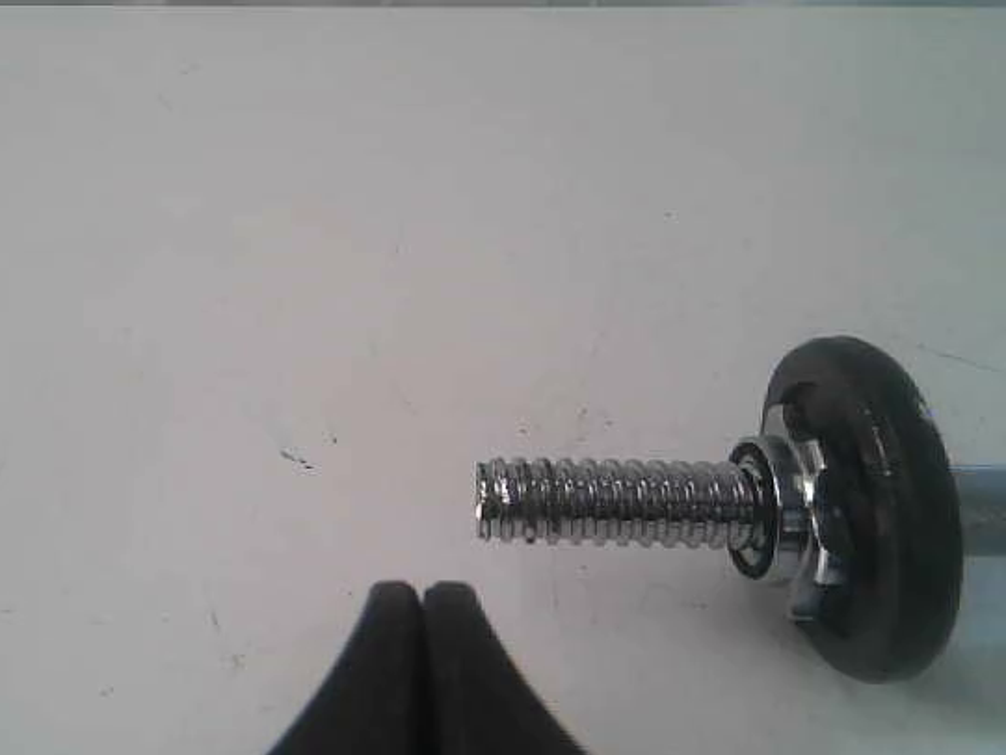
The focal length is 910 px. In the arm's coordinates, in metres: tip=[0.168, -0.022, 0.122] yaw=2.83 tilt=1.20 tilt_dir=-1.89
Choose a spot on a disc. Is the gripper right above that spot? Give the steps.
Disc: at (867, 503)
Going straight down, the gripper lands: below the picture
Error right in the picture ≈ 0.113 m
Error up in the picture ≈ 0.084 m
Picture right, in the arm's axes = (cos(yaw), sin(yaw)) = (cos(2.83), sin(2.83)) = (-0.952, 0.307)
Picture up, in the arm's axes = (-sin(yaw), cos(yaw)) = (-0.307, -0.952)
Move = error right × picture right + error up × picture up = 0.113 × (-0.952, 0.307) + 0.084 × (-0.307, -0.952) = (-0.133, -0.045) m
Target = tip + move = (0.168, -0.022) + (-0.133, -0.045) = (0.035, -0.067) m
Distance to move = √((-0.133)² + (-0.045)²) = 0.140 m
Lined up (within 0.02 m)? 0.140 ≥ 0.02, so no
